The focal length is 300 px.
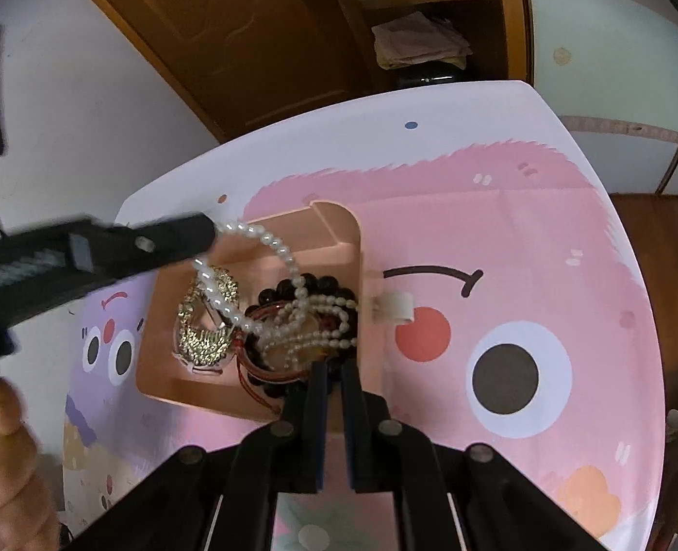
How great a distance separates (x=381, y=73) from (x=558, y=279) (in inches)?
50.02

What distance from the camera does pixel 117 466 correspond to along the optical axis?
19.9cm

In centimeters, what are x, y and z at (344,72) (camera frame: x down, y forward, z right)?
(-91.7, 111.3, 3.1)

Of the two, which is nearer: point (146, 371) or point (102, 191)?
point (146, 371)

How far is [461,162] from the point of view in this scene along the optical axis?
0.220 m

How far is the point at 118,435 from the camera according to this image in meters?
0.217

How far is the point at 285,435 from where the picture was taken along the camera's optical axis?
0.072 metres

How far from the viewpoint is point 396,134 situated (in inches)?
10.22

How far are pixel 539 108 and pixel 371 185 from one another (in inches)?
8.25

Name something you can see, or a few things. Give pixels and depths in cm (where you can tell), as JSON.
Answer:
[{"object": "bench", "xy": [526, 249], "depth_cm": 17.2}, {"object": "dark bead bracelet", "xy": [312, 283]}, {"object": "pink tray", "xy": [356, 269]}, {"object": "pearl bracelet", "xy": [254, 240]}]

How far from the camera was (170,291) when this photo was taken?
224mm

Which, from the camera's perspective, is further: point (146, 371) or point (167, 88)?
point (167, 88)

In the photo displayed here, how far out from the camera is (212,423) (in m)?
0.192

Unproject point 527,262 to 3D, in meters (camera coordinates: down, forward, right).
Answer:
(-0.010, 0.168, 0.125)

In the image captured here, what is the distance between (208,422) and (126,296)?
0.729ft

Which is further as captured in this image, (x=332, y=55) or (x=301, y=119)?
(x=332, y=55)

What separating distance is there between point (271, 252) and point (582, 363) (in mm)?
236

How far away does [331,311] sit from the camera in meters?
0.179
